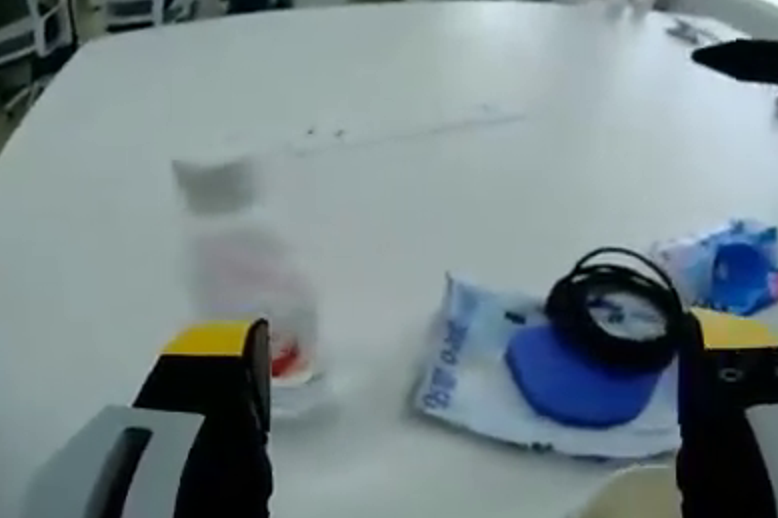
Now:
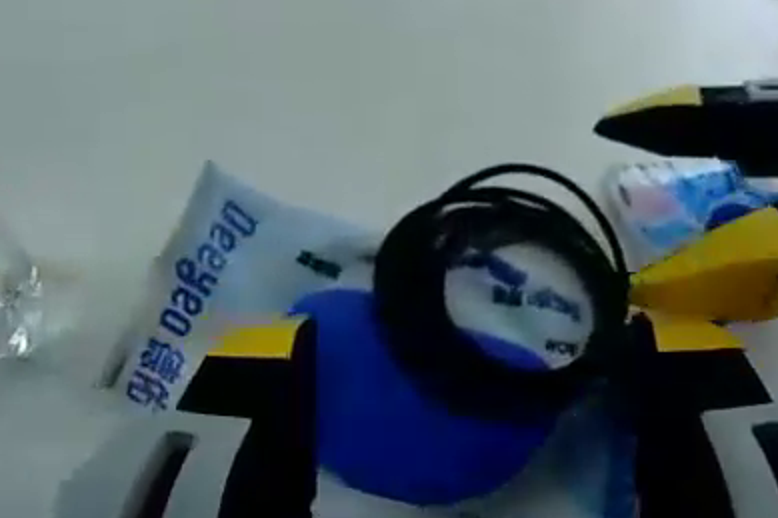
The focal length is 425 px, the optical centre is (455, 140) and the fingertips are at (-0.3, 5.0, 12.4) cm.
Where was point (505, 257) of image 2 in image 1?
[609, 298]
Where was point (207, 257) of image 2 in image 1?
[459, 319]
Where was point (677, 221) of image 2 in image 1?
[701, 260]
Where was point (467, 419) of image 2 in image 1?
[614, 376]
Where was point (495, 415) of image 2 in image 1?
[628, 371]
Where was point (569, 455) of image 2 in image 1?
[670, 391]
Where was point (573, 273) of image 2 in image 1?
[647, 300]
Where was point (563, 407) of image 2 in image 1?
[662, 364]
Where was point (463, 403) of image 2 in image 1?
[610, 368]
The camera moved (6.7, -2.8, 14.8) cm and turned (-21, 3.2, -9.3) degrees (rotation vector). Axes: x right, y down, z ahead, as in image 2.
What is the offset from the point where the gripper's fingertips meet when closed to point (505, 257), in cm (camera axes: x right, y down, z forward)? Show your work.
Match in image 1: (609, 298)
Lens distortion: too large to triangulate
Depth by eye: about 18.2 cm
Right of the camera: about 2.2 cm
Down from the camera: about 5.2 cm
From the fingertips = (right, down, depth) - fingertips = (2.2, 5.2, 18.2) - (-0.3, 5.0, 12.4) = (2.5, 0.2, 5.8) cm
Between the fingers? no
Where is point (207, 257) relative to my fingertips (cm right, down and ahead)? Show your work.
Match in image 1: (459, 319)
Lens distortion: too large to triangulate
Depth by eye: about 13.0 cm
Right of the camera: about -9.0 cm
Down from the camera: about 4.2 cm
From the fingertips = (right, down, depth) - fingertips = (-9.0, 4.2, 13.0) - (-0.3, 5.0, 12.4) = (-8.7, -0.8, 0.6) cm
Between the fingers? no
